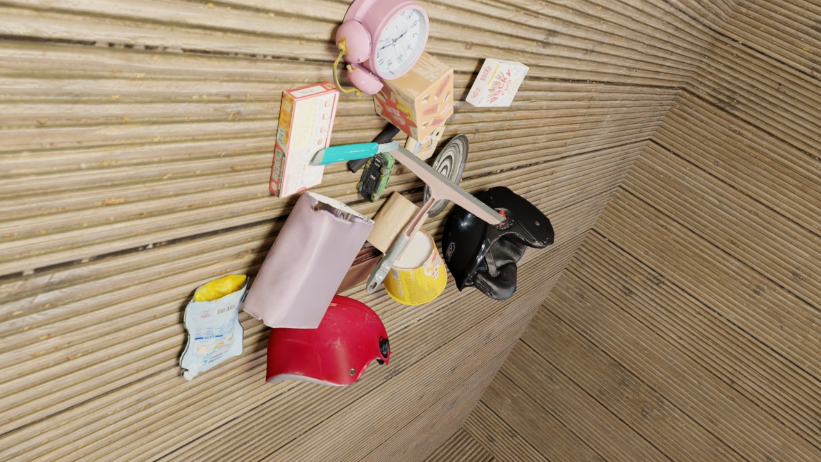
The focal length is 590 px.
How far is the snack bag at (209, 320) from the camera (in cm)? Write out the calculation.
Opposite edges: (245, 275), (186, 380)
Actual size ≈ 18.1 cm
Size in pixels = sqrt((245 - 186)^2 + (380 - 275)^2) = 120 px
Distance = focal length * actual size / size in pixels = 590 * 18.1 / 120 = 89.0 cm
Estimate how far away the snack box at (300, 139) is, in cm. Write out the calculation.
Opposite edges: (312, 84), (296, 193)
Actual size ≈ 14.7 cm
Size in pixels = sqrt((312 - 296)^2 + (193 - 84)^2) = 110 px
Distance = focal length * actual size / size in pixels = 590 * 14.7 / 110 = 78.8 cm
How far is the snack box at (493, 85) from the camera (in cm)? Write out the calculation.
Opposite edges: (508, 60), (484, 107)
Actual size ≈ 9.8 cm
Size in pixels = sqrt((508 - 484)^2 + (107 - 60)^2) = 53 px
Distance = focal length * actual size / size in pixels = 590 * 9.8 / 53 = 109.1 cm
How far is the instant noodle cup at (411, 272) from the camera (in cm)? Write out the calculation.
Opposite edges: (432, 238), (390, 297)
Actual size ≈ 14.9 cm
Size in pixels = sqrt((432 - 390)^2 + (297 - 238)^2) = 72 px
Distance = focal length * actual size / size in pixels = 590 * 14.9 / 72 = 122.1 cm
